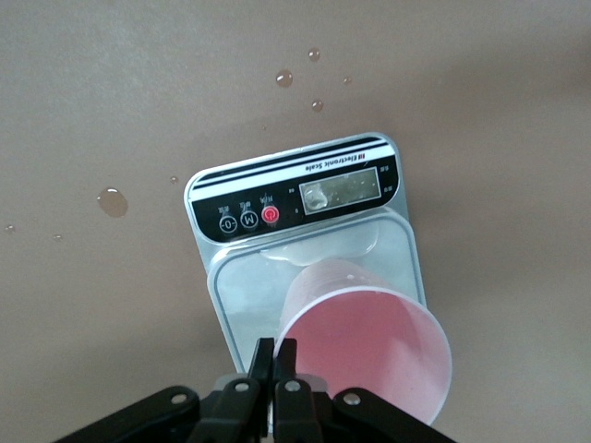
**Question:** is the spot at pixel (x=531, y=305) closer than 600 millimetres to the camera
True or false?
**Answer:** True.

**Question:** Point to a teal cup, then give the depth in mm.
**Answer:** Teal cup not found.

**Question:** Find the pink cup and give the pixel.
**Answer:** (x=364, y=346)

